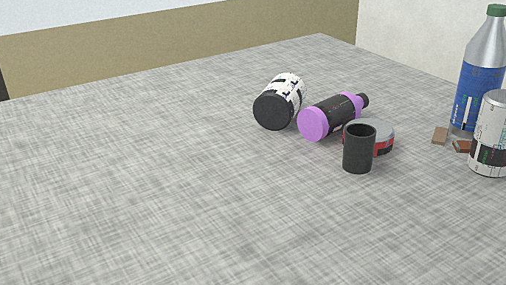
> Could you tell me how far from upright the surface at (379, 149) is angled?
0°.
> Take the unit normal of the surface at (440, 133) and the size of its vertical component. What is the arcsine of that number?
90°.
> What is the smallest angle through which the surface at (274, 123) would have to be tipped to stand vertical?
0°.
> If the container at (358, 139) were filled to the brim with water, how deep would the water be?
2.3 inches.
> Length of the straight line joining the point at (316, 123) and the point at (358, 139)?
4.5 inches.
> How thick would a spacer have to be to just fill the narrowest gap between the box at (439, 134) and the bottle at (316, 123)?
5.0 inches.
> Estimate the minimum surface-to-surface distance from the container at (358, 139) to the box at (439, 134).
5.3 inches.
